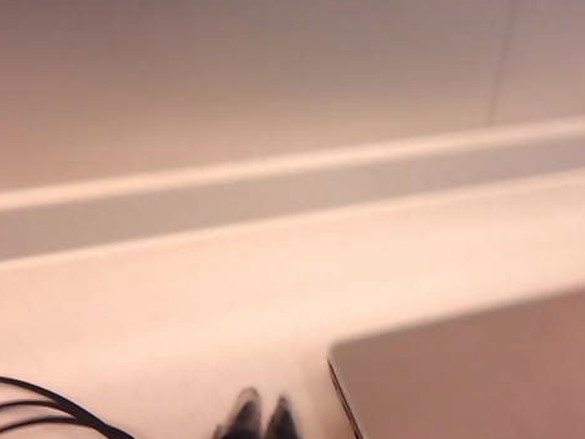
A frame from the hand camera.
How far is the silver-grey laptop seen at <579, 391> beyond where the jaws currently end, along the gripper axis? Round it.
About 0.16 m
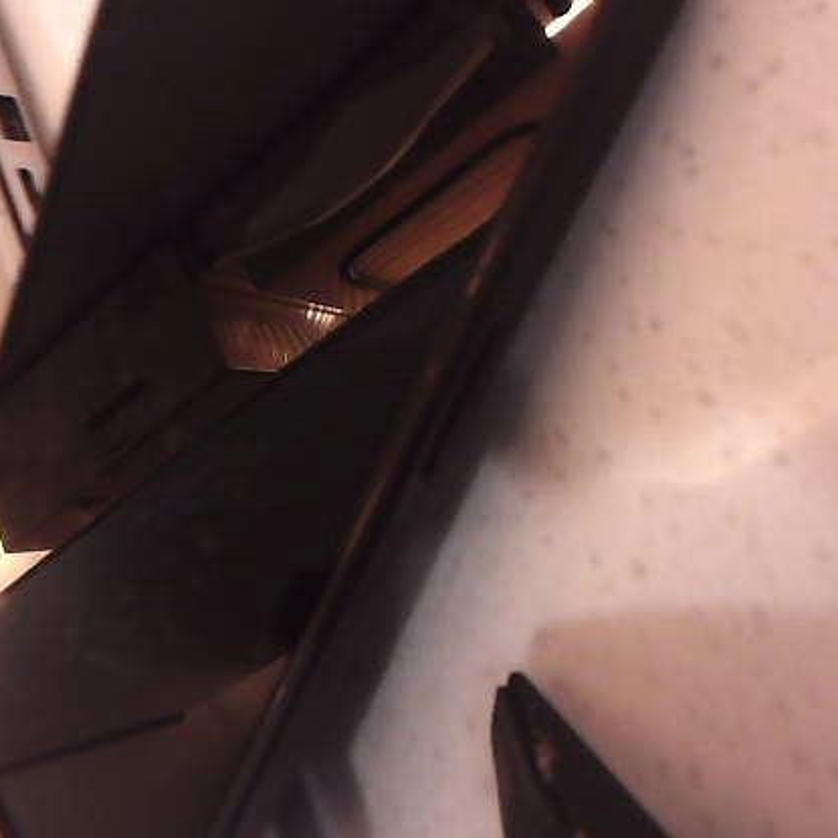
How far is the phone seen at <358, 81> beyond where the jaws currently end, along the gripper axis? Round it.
About 0.04 m
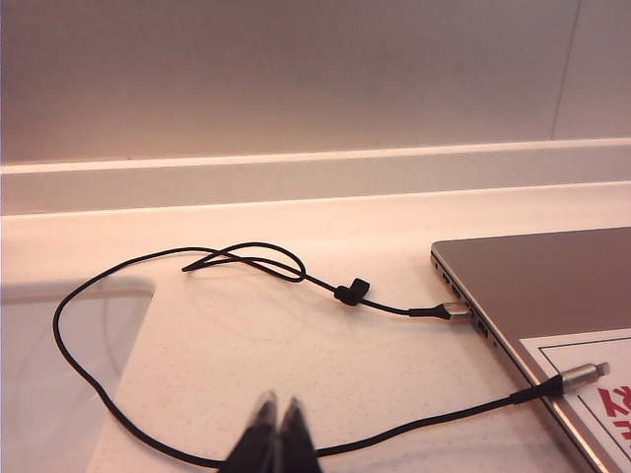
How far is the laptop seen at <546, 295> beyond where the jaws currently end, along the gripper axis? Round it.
About 0.18 m
